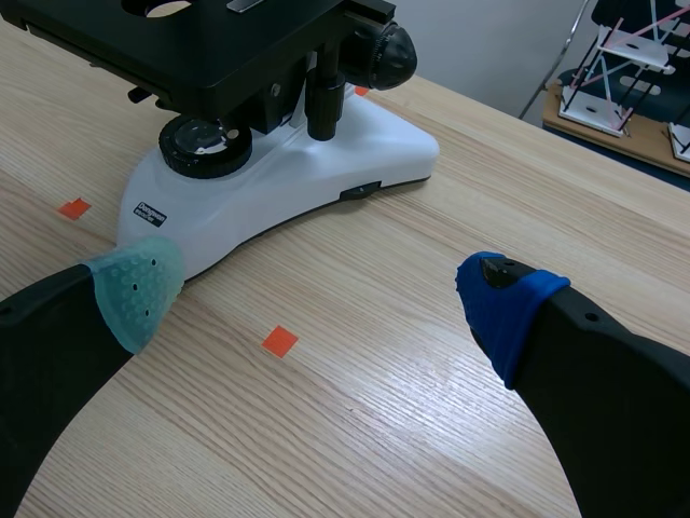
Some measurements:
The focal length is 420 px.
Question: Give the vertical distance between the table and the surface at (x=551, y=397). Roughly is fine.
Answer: Its height is 21 cm.

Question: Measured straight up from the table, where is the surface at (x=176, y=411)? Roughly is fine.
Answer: Its height is 0 cm.

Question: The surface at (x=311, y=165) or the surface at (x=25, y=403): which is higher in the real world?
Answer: It's the surface at (x=25, y=403).

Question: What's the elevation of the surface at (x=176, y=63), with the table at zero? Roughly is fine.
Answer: Its height is 18 cm.

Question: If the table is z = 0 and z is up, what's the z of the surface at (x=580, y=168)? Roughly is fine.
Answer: It's 0 cm up.

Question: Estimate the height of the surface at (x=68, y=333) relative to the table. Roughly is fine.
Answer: It's 21 cm up.

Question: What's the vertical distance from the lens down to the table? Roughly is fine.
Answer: It's 29 cm up.

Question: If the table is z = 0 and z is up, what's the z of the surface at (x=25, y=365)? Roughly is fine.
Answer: Its height is 21 cm.

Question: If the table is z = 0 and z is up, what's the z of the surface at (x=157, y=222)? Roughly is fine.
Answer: Its height is 6 cm.

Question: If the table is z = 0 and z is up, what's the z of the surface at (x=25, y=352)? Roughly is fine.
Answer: Its height is 21 cm.

